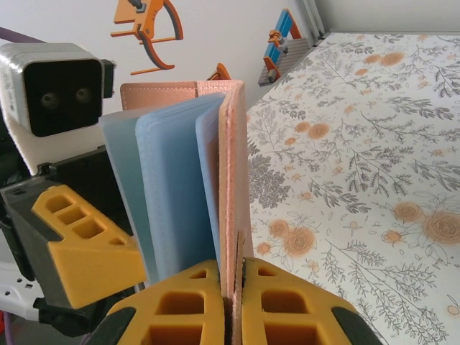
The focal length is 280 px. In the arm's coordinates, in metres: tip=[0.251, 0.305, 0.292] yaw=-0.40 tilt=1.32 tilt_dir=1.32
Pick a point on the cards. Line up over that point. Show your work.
Cards: at (173, 195)
Where the gripper would land: below the image
Error right in the image ~ 0.000 m
Error up in the image ~ 0.010 m
Image right, in the arm's axes = (cos(yaw), sin(yaw)) = (cos(-0.40), sin(-0.40)) = (0.921, -0.389)
Image up, in the arm's axes = (-sin(yaw), cos(yaw)) = (0.389, 0.921)
Move = error right * image right + error up * image up = 0.000 * (0.921, -0.389) + 0.010 * (0.389, 0.921) = (0.004, 0.009) m
Goal = tip + move = (0.251, 0.305) + (0.004, 0.009) = (0.255, 0.314) m
Distance to move = sqrt(0.004**2 + 0.009**2) = 0.010 m
Already lined up (within 0.02 m)? 0.010 < 0.02, so yes
